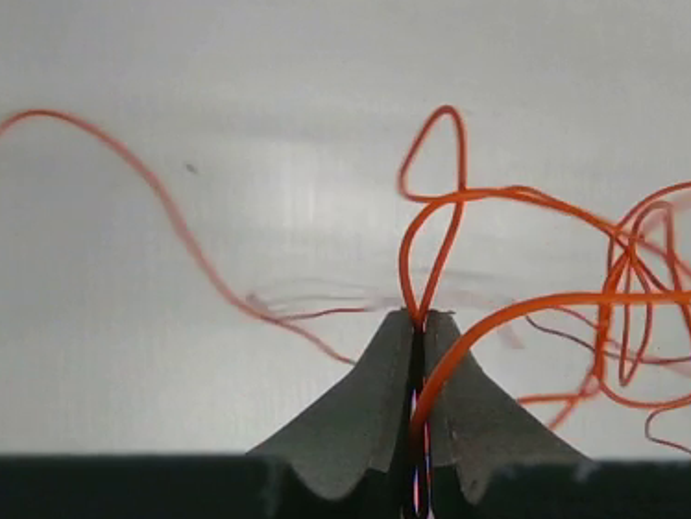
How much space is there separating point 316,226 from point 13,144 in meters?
0.131

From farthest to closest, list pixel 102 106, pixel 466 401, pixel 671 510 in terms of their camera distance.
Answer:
pixel 102 106 → pixel 466 401 → pixel 671 510

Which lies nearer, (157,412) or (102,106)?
(102,106)

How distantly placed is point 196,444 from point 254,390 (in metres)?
0.036

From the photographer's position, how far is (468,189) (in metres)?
0.355

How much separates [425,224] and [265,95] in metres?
0.097

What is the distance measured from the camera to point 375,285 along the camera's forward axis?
0.355 meters

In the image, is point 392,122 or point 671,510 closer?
point 671,510

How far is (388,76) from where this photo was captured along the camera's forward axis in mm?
339

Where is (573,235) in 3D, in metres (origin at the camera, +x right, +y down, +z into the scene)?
(0.120, -0.013, 0.370)

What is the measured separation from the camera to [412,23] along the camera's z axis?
0.337 metres

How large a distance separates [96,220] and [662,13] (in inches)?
11.63

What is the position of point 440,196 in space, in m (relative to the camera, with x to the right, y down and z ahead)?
(0.047, -0.031, 0.353)

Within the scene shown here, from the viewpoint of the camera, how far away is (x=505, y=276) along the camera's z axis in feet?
1.203

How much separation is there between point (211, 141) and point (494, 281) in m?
0.154

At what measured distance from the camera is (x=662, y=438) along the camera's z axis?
0.402 meters

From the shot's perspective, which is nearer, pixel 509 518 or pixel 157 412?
pixel 509 518

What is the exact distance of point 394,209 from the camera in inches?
13.77

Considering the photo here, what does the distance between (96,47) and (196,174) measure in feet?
0.217

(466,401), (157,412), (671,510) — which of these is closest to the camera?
(671,510)

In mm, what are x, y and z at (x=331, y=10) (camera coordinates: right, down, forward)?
(-6, -113, 329)

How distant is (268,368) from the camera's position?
35.1cm

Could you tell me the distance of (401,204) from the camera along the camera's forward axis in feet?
1.149
